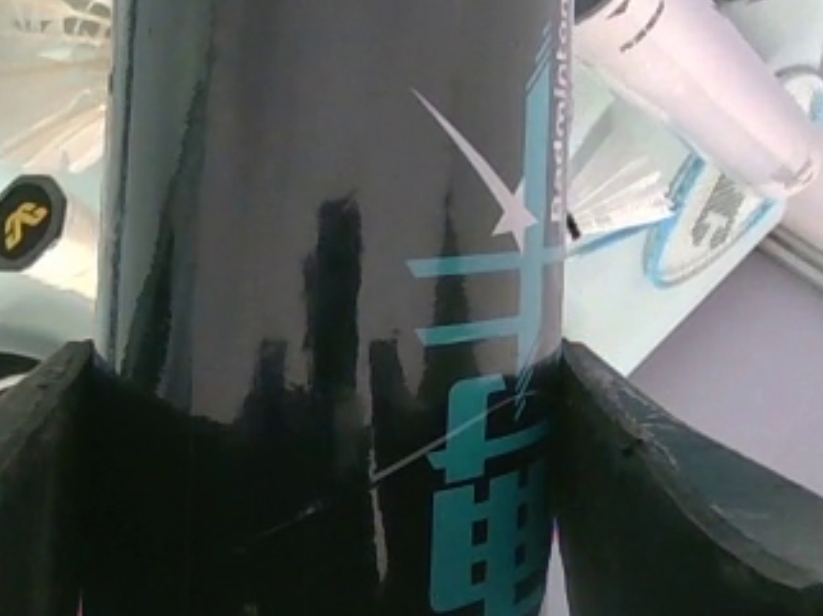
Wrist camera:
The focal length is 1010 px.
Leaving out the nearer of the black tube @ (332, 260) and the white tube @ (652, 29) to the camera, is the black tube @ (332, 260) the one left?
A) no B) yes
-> A
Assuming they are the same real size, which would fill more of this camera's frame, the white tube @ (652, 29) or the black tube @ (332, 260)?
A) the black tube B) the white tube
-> A
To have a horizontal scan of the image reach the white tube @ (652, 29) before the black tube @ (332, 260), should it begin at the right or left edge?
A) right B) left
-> A
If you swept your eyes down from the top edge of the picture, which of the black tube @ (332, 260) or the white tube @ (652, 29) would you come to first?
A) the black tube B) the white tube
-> B
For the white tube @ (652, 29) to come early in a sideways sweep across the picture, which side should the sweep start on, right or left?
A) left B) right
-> B
